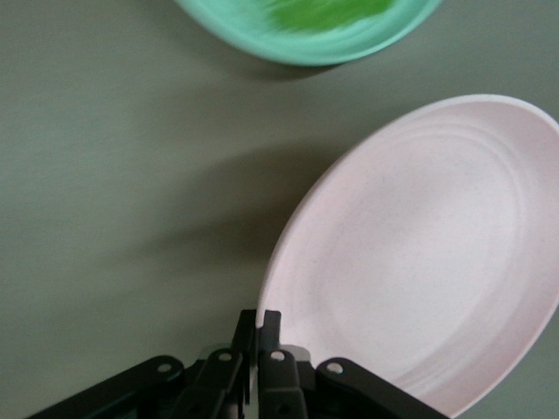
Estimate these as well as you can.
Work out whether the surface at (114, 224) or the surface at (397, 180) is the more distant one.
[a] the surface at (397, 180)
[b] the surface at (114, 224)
b
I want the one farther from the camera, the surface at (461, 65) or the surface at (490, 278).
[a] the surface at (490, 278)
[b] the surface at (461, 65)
b
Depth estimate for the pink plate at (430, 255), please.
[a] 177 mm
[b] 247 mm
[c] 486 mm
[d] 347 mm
a
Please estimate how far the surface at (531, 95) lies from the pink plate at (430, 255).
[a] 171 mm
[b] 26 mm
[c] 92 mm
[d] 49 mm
a
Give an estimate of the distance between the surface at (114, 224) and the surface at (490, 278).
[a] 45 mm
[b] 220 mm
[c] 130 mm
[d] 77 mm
b
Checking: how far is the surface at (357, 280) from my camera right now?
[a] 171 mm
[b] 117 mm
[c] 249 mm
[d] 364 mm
a
